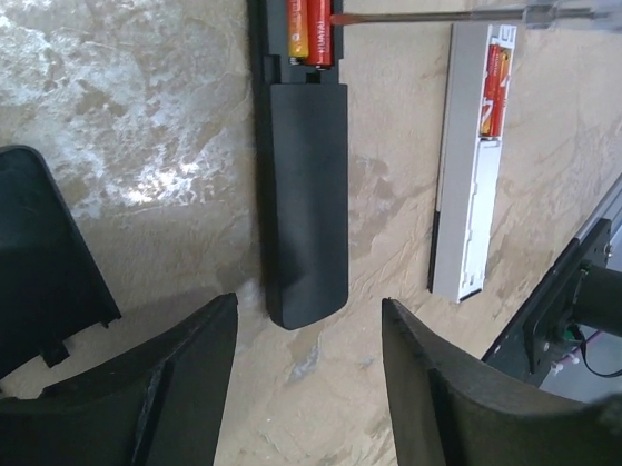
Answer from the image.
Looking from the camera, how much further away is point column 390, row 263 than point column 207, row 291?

Estimated 0.072 m.

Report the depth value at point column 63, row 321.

0.123 m from the camera.

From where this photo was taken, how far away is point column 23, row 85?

I'd estimate 0.111 m.

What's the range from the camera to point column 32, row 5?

Somewhere near 0.109 m.

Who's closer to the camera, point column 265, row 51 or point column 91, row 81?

Should be point column 91, row 81.

